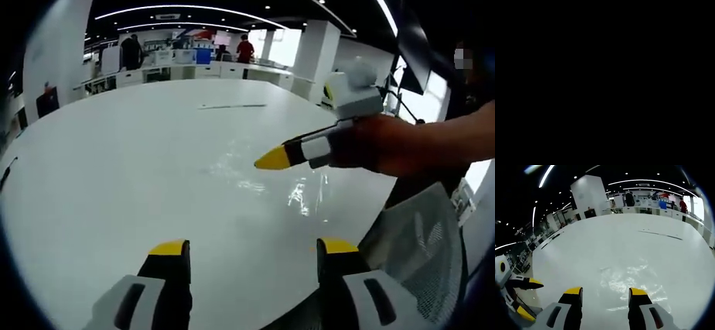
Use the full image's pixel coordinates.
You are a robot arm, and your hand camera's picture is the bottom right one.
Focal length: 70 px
(1) Please report the distance between the lens and the white bench located at (598, 244). [centimetres] Return JSON.
Solution: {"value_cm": 37.1}
(2) For this image, determine the depth of the point at (607, 205). [centimetres] Return JSON.
Solution: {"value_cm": 209.0}
(3) closer one? the point at (654, 291) / the point at (569, 222)
Return JSON.
Solution: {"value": "point at (654, 291)"}
(4) The point at (636, 276) — depth? [centimetres] Return JSON.
Solution: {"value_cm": 18.4}
(5) I'd like the distance from the camera to the point at (590, 252). [centimetres] Return JSON.
Solution: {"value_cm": 32.8}
(6) please estimate depth for the point at (641, 243)
[centimetres] Return JSON.
Solution: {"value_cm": 29.1}
(7) At what distance from the camera does the point at (597, 191) appear? [centimetres] Return JSON.
Solution: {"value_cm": 195.6}
